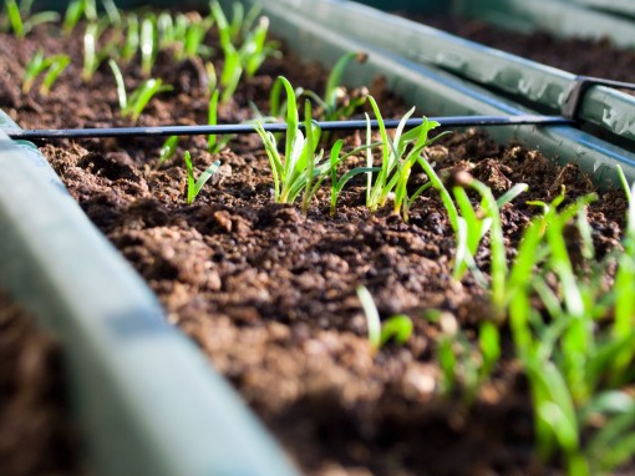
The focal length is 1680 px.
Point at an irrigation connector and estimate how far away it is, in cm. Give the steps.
Location: (282, 130)
Edges: (8, 135), (565, 120)
Size in the image = sqrt((565 - 8)^2 + (135 - 120)^2) = 557 px
True size ≈ 15.7 cm
Depth = focal length * true size / size in the image = 1680 * 15.7 / 557 = 47.4 cm
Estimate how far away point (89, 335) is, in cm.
29.9
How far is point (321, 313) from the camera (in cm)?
36.4
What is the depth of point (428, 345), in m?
0.350
